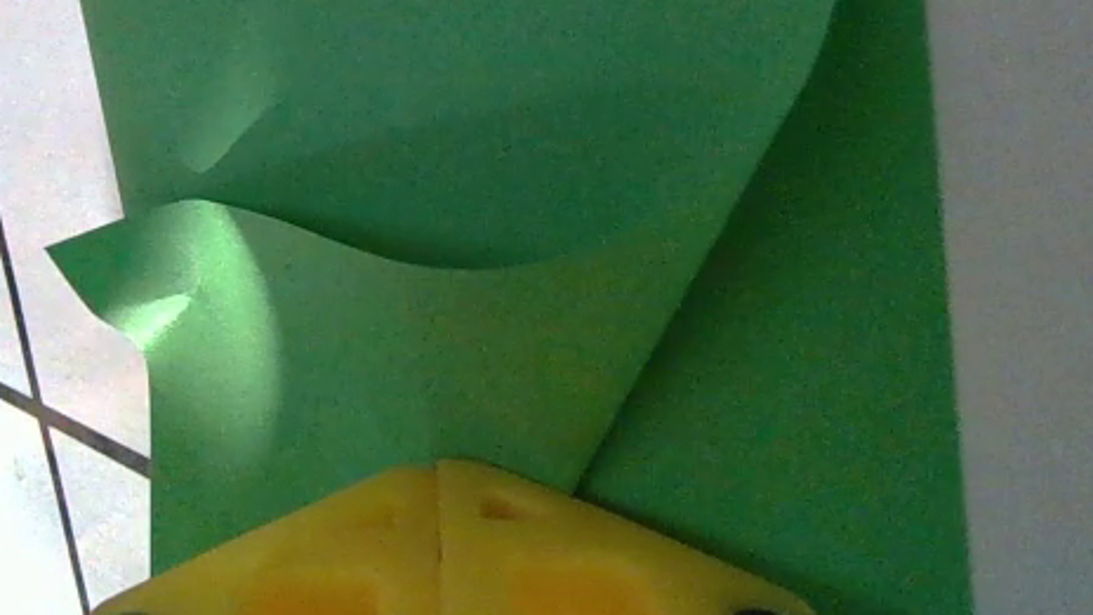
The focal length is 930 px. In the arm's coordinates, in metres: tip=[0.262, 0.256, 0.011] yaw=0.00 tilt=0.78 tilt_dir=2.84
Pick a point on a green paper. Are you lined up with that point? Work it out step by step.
Green paper: at (319, 364)
Where the gripper would land if lowered straight down: (451, 506)
Gap right in the image ~ -0.016 m
Gap up in the image ~ 0.012 m
Image right, in the arm's axes = (cos(yaw), sin(yaw)) = (cos(0.00), sin(0.00)) = (1.000, 0.000)
Image up, in the arm's axes = (-sin(yaw), cos(yaw)) = (0.000, 1.000)
Move = gap right * image right + gap up * image up = -0.016 * (1.000, 0.000) + 0.012 * (0.000, 1.000) = (-0.016, 0.012) m
Target = tip + move = (0.262, 0.256) + (-0.016, 0.012) = (0.246, 0.268) m
Length of the move = sqrt((-0.016)**2 + 0.012**2) = 0.02000 m
Lined up (within 0.02 m)? 0.02000 >= 0.02, so no
